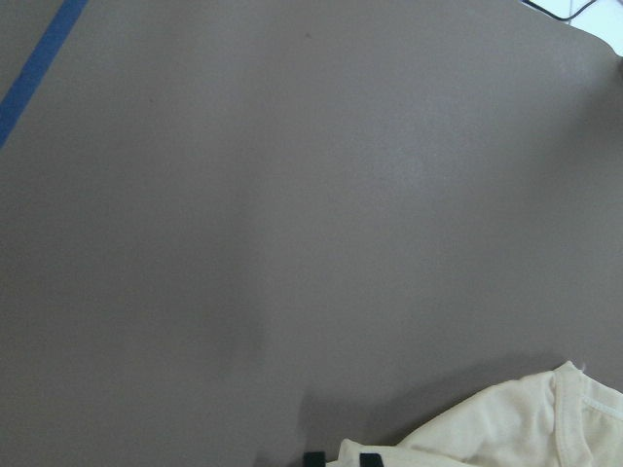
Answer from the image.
Query: the depth at pixel (338, 202)? (Unit: centimetres) Number only.
Result: 25
Query: Which lies at the greater depth: pixel (259, 288) or pixel (474, 257)?
Result: pixel (474, 257)
Query: Depth of pixel (223, 300) from the viewer? (Unit: centimetres) Number only.
Result: 22
Query: How far does the camera sit from pixel (490, 403)? (Unit: centimetres) Number only.
Result: 25
Query: For this image, determine the depth of pixel (570, 340). (Unit: centimetres) Number only.
Result: 28
Query: So how far away from us is pixel (263, 69) in this picture? (Unit: centimetres) Number only.
Result: 26
